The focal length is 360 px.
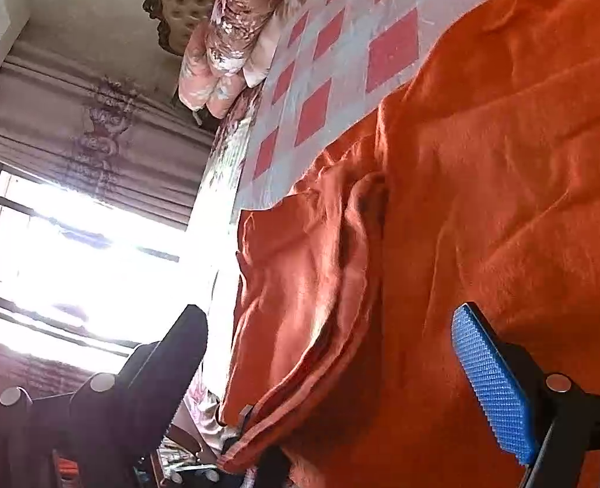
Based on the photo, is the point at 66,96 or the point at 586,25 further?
the point at 66,96

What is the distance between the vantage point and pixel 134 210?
2.576 meters

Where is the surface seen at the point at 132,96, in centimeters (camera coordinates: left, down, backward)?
(133.7, -111.3, -243.2)

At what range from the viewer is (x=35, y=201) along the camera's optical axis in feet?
7.304

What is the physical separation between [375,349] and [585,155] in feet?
0.383

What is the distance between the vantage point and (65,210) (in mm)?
2366

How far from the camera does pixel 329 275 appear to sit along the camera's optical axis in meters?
0.188

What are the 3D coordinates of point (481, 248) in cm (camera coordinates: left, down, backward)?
(-6.5, 0.2, -11.8)

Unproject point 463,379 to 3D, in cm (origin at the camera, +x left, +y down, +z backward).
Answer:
(-5.7, 4.9, -11.3)

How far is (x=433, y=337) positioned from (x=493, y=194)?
59mm

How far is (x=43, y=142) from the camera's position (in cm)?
210.1

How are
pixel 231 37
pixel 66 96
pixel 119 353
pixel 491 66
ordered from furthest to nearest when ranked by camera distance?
1. pixel 119 353
2. pixel 66 96
3. pixel 231 37
4. pixel 491 66

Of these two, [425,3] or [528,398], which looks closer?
[528,398]

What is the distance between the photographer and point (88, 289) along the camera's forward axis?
8.406 ft

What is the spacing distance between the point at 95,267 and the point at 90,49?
175.7 centimetres

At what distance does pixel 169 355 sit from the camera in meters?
0.087

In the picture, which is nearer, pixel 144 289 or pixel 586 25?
pixel 586 25

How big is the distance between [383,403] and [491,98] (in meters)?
0.136

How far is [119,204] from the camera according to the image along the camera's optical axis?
2512mm

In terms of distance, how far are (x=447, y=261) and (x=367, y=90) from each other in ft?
0.485

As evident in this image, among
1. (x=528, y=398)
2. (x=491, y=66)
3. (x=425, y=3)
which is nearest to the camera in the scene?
(x=528, y=398)

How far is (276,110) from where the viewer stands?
41.1 cm

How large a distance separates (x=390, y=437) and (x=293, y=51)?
0.452 m
